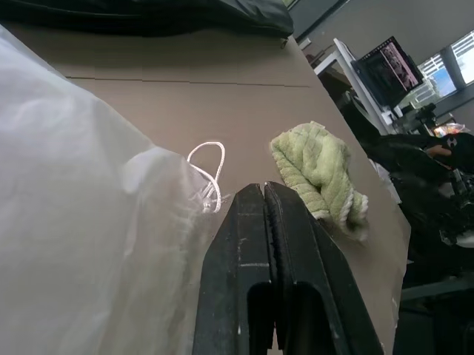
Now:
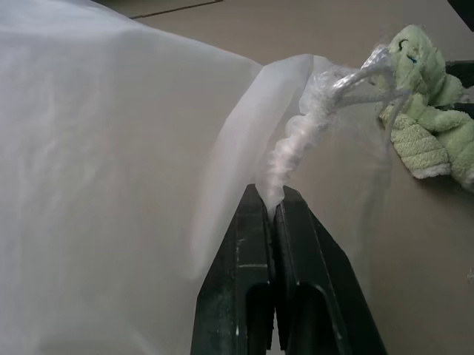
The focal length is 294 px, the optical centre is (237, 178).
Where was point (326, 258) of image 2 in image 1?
on the gripper
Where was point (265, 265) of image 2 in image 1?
on the gripper
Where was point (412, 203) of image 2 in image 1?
hidden
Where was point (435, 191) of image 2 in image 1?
hidden
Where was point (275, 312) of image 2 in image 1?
on the gripper
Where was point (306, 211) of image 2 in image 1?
on the gripper
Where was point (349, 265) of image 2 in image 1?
on the gripper
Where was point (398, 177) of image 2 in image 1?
hidden
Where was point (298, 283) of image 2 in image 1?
on the gripper
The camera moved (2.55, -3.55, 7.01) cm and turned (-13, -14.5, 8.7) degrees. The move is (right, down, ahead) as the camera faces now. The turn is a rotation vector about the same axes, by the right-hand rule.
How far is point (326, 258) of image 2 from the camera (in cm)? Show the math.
Match in image 1: it moves with the camera, so can't triangulate
Estimated depth ≈ 6.4 cm
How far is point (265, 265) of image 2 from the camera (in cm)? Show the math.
Match in image 1: it moves with the camera, so can't triangulate
Estimated depth ≈ 6.1 cm
